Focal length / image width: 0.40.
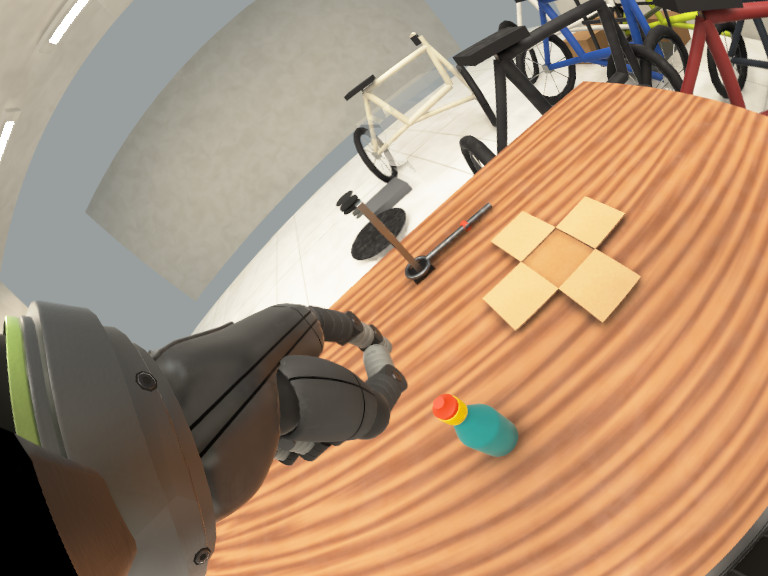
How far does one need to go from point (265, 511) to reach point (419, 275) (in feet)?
2.192

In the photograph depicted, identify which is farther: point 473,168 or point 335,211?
point 335,211

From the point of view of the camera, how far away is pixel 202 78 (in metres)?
4.905

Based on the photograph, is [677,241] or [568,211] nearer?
[677,241]

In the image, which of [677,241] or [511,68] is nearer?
[677,241]

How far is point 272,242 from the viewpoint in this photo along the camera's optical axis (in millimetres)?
5022

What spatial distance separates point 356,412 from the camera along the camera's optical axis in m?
0.084

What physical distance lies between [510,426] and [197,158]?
777.8cm

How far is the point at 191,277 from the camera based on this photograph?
23.403 ft

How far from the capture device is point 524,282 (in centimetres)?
49.3

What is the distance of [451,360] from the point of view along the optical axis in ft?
1.694

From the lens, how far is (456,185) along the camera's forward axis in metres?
2.352

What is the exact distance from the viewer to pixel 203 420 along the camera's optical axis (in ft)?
0.151

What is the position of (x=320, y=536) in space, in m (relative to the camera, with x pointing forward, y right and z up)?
(0.434, -0.119, -0.465)

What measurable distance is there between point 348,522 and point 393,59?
26.827 ft

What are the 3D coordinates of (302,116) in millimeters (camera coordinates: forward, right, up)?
(6167, -1886, 3968)

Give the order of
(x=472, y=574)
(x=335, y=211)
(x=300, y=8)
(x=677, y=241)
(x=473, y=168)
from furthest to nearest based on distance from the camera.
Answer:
(x=300, y=8) → (x=335, y=211) → (x=473, y=168) → (x=677, y=241) → (x=472, y=574)

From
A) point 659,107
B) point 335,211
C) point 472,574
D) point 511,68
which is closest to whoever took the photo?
point 472,574

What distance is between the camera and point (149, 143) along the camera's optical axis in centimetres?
515.4

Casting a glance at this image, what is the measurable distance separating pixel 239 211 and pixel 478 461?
769.6cm

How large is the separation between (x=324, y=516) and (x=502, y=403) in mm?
392

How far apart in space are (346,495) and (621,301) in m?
0.560

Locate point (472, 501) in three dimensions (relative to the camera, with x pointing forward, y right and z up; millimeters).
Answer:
(342, 123, -296)
